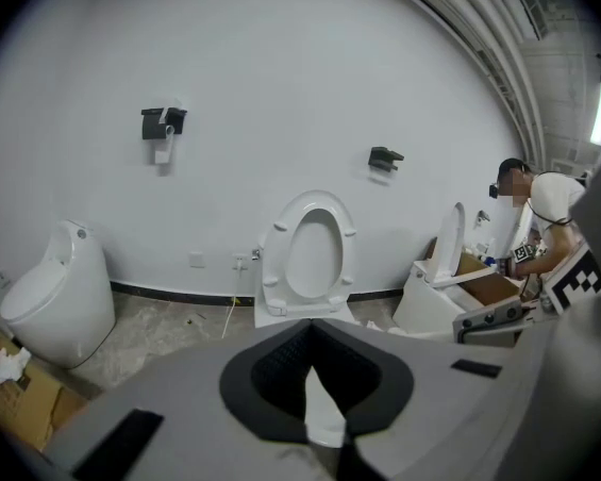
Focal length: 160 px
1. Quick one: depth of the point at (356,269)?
About 42.7 in.
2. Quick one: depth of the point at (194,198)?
About 26.8 in.
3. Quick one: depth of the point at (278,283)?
About 20.6 in.
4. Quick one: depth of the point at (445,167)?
About 35.0 in.
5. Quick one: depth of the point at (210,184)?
About 26.5 in.
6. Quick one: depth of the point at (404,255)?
About 45.1 in.
